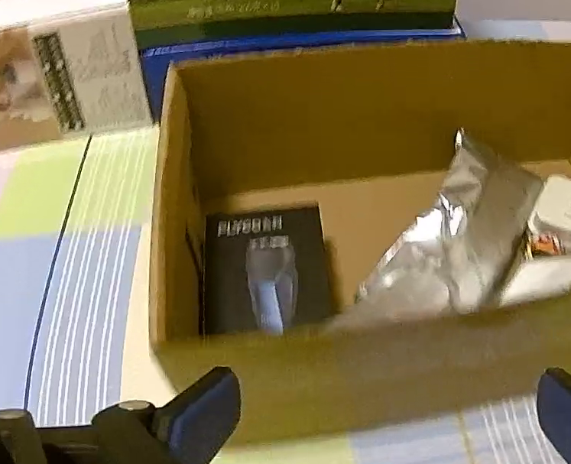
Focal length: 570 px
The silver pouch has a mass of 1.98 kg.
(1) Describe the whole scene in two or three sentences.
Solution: An open brown cardboard box sits on a pastel checked and striped cloth, holding a small black package, a shiny silver pouch and some white items. Behind it are a green and a blue object, with a white printed package at the left. Dark gripper fingers show along the bottom edge.
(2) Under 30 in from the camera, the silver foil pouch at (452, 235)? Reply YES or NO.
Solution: YES
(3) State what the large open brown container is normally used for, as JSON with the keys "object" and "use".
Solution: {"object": "cardboard box", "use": "storing, packing or shipping items"}
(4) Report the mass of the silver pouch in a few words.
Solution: 1.98 kg
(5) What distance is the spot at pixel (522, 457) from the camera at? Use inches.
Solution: around 12.1 in
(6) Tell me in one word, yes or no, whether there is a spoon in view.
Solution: No
